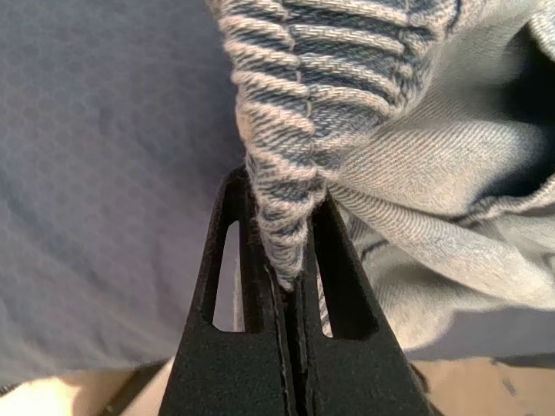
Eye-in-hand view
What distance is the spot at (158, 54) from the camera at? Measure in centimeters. 23.9cm.
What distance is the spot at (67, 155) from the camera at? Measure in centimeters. 22.4cm.
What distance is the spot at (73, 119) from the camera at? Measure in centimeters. 22.4cm.
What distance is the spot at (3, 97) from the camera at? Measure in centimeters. 21.0cm.
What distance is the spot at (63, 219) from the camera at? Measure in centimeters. 22.7cm.
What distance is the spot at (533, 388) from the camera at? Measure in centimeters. 116.6cm.
